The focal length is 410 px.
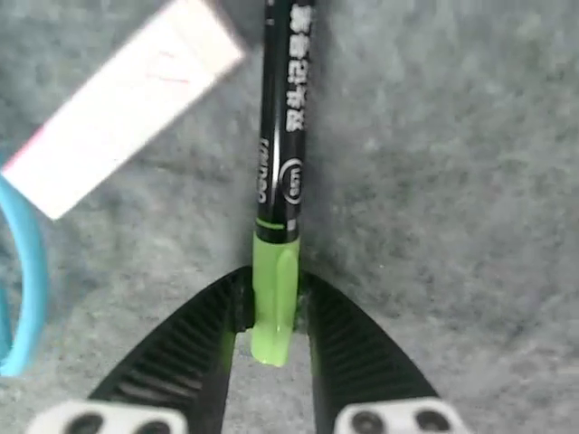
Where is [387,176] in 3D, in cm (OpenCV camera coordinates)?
(2.3, -1.0, 10.3)

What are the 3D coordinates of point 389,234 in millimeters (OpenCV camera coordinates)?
(25, 5, 110)

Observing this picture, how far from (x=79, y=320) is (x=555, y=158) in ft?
0.464

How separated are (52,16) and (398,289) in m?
0.109

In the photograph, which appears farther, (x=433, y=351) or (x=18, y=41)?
(x=433, y=351)

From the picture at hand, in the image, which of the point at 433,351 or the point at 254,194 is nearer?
the point at 254,194

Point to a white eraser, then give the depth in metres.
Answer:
[121, 112], 0.087 metres

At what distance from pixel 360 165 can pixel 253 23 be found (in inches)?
1.61

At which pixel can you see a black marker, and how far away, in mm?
(280,127), 92 mm

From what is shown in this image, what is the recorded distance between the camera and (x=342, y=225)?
11.0 cm

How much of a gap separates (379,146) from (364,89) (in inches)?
0.57

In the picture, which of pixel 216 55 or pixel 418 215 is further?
pixel 418 215

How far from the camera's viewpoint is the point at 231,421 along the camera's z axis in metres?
0.146

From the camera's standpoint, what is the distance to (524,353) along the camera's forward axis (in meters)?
0.127

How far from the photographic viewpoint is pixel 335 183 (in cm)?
10.4

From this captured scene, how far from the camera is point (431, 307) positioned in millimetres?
121

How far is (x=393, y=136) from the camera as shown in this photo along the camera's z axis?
99mm

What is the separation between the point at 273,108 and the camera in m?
0.091

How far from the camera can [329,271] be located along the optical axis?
0.116 metres
